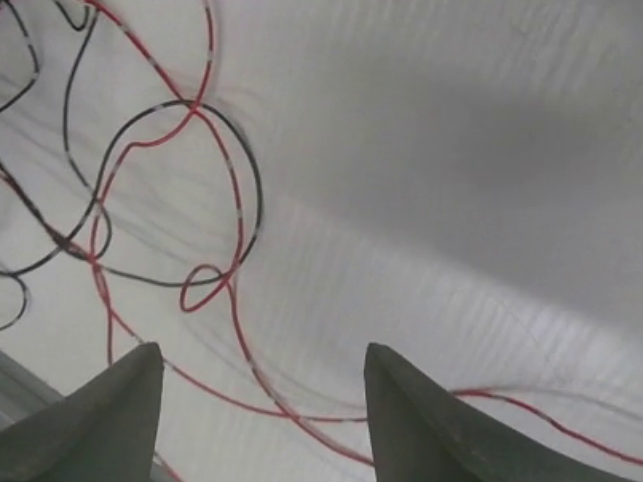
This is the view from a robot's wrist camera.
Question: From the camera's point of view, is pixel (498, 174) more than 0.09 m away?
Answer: yep

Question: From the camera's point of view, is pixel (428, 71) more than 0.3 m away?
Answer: nope

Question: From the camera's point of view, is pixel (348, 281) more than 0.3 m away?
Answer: nope

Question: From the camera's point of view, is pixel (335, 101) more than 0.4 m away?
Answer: nope

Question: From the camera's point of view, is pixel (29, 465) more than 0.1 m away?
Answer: nope

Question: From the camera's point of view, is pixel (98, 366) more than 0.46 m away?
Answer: nope

